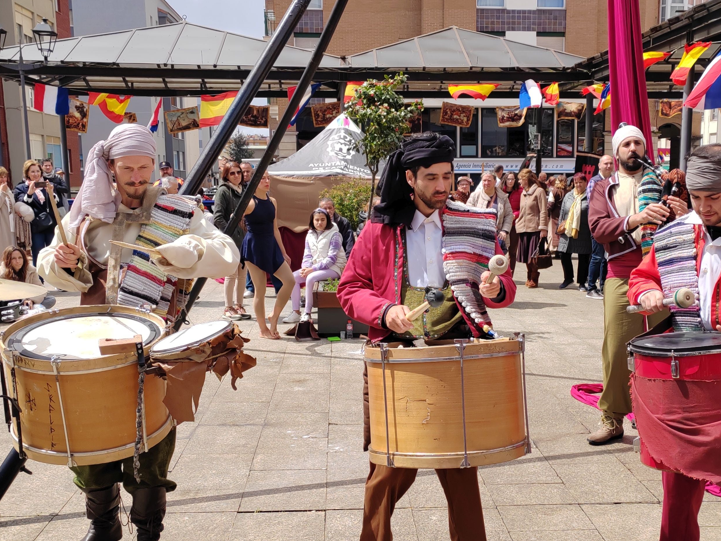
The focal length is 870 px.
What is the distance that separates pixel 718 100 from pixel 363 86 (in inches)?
225

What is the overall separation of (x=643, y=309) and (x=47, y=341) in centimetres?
230

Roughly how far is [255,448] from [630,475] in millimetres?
2410

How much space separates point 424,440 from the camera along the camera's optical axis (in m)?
3.04

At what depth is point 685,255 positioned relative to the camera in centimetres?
338

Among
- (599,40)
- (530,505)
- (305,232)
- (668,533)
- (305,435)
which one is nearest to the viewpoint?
(668,533)

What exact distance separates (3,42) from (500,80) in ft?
37.6

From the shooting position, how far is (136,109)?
183 feet

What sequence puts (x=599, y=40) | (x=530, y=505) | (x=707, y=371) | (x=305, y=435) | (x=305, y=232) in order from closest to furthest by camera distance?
(x=707, y=371) → (x=530, y=505) → (x=305, y=435) → (x=305, y=232) → (x=599, y=40)

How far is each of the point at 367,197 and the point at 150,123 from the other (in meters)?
8.30

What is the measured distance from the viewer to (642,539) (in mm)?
4029

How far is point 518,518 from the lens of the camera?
14.2 feet

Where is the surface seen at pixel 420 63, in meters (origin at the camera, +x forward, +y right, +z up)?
(19.07, 1.31, 4.47)

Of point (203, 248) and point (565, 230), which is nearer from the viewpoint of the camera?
point (203, 248)

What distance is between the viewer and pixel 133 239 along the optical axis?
3739 millimetres

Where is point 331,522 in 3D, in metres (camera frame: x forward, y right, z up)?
(4.37, -0.15, -1.28)

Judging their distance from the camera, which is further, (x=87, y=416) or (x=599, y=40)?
(x=599, y=40)

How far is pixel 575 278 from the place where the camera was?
51.5 feet

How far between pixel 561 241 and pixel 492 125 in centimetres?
1984

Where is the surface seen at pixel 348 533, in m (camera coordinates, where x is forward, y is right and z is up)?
(4.22, -0.06, -1.29)

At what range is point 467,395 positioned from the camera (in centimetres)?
301

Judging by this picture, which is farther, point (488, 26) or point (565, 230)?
point (488, 26)

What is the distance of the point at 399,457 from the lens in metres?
3.10
